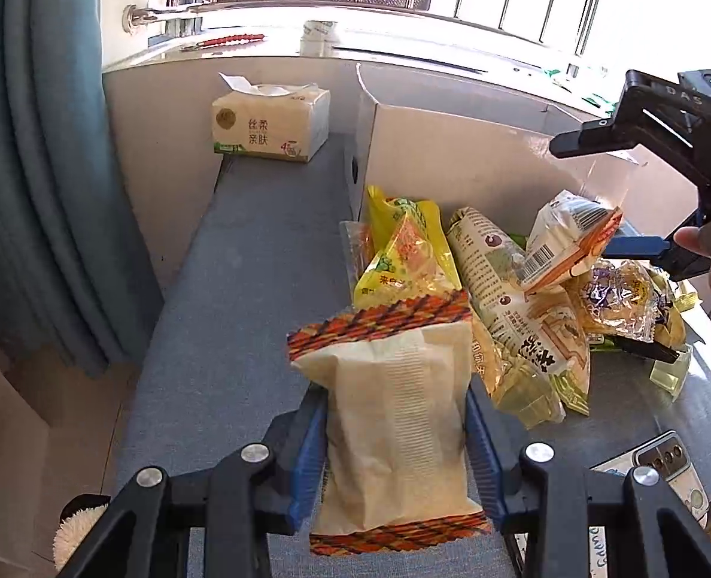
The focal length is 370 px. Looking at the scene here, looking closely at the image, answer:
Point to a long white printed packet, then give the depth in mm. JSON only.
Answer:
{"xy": [512, 315], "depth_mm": 229}

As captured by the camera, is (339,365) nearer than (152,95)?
Yes

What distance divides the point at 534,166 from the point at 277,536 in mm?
351

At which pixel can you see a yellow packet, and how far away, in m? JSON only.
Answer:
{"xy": [404, 256], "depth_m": 0.223}

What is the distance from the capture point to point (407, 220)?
239 millimetres

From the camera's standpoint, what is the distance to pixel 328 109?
1.528ft

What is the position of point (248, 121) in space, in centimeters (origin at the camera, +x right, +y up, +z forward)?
(-13.4, 20.1, 40.3)

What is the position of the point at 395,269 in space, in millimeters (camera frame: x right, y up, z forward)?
(23, 12, 216)

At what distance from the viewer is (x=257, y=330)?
24.1 cm

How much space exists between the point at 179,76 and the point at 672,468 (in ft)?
2.37

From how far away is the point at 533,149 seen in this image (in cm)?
29.1

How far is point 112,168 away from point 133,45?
1.125 ft

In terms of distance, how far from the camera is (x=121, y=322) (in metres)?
0.59

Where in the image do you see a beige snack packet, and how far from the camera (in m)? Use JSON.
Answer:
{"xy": [399, 411], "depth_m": 0.102}

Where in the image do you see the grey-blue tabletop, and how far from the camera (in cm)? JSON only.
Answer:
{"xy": [237, 303], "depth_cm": 25.7}

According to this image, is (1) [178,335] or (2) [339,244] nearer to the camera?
(1) [178,335]

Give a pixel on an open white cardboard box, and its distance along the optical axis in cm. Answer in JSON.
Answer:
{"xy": [464, 154], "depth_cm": 29.2}

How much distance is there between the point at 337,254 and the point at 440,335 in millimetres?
205

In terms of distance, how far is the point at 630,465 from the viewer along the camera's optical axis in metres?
0.17

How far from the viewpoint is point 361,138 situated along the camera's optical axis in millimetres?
321

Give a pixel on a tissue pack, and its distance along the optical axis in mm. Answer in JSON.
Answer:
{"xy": [269, 124], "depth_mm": 402}

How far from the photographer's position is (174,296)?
256mm

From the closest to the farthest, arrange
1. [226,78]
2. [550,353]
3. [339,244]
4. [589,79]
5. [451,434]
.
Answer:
[451,434], [550,353], [339,244], [226,78], [589,79]
